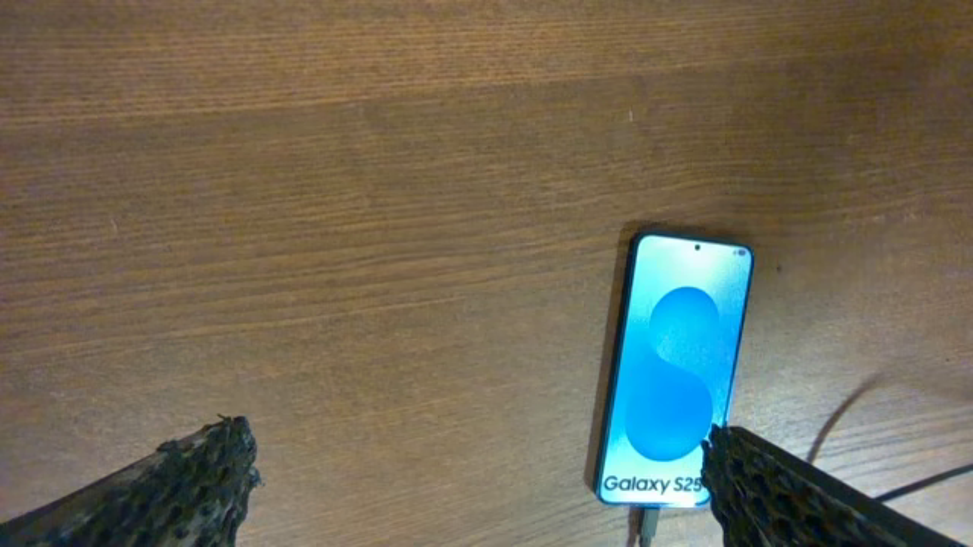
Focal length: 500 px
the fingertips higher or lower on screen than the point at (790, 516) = higher
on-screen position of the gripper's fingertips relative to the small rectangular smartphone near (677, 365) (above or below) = below
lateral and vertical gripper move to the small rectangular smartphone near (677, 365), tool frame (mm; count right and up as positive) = [110, -99]
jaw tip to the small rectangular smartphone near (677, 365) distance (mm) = 219
